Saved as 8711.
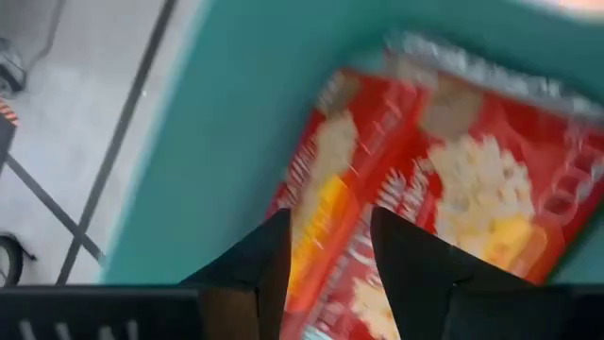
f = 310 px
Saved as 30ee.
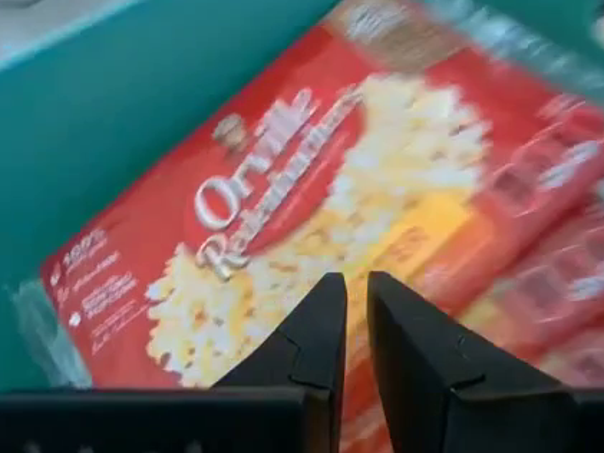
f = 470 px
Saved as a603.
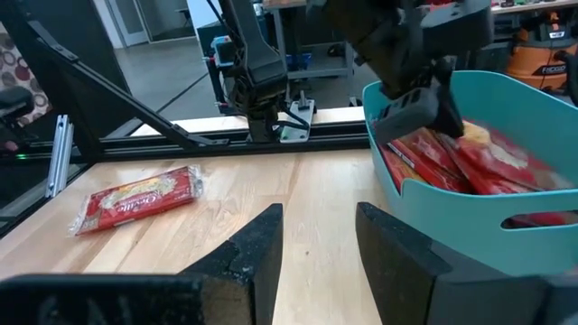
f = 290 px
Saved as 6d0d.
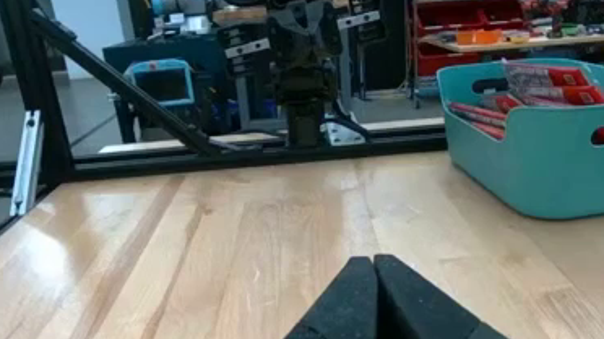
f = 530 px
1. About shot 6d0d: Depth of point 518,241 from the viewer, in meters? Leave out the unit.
0.480
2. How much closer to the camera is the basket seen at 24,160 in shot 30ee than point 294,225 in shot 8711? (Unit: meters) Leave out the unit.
0.027
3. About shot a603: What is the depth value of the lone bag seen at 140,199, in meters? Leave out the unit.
0.438
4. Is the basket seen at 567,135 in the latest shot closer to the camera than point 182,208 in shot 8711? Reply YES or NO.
NO
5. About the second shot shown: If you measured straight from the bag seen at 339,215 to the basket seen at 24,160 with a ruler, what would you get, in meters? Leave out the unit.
0.099
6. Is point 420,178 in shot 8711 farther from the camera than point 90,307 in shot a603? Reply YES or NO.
YES
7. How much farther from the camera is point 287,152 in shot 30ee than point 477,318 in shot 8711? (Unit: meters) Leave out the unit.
0.095
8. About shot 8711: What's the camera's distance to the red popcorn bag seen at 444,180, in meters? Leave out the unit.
0.135
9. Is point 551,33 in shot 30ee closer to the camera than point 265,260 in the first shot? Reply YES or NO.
NO
